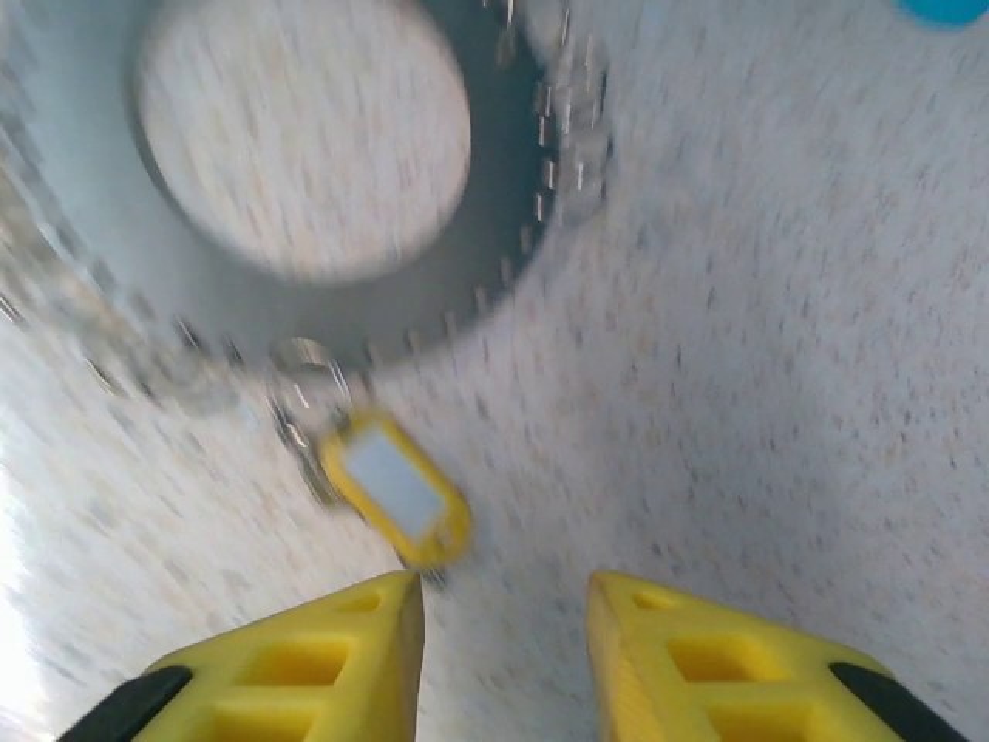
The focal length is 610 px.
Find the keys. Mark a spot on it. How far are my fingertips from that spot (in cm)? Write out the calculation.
Where the fingertips would meet: at (505, 602), depth ≈ 9.3 cm
Keys: at (394, 487), depth ≈ 16.4 cm
Forward = object depth − fingertip depth = 16.4 − 9.3 = 7.1 cm
Right of the fingertips ≈ -2.9 cm
Down from the fingertips ≈ -0.5 cm
Straight-line distance = √(forward² + right² + down²) = √(7.1² + (-2.9)² + (-0.5)²) = 7.7 cm
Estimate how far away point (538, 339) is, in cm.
17.9
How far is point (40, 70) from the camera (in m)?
0.145
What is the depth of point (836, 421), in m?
0.210
